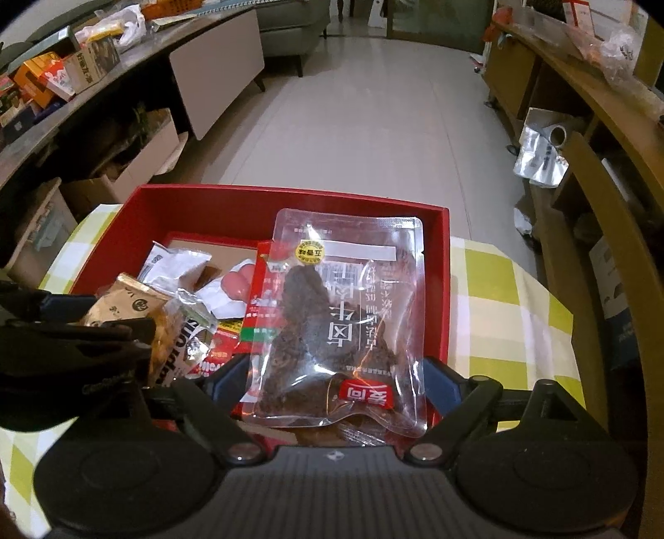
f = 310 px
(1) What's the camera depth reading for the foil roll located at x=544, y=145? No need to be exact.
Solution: Estimated at 54 cm.
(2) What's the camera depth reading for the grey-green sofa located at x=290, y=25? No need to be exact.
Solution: Estimated at 92 cm.
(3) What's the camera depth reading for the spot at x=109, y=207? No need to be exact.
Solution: Estimated at 35 cm.
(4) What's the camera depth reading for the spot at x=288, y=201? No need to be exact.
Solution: Estimated at 24 cm.
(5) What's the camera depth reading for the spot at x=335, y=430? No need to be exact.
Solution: Estimated at 13 cm.
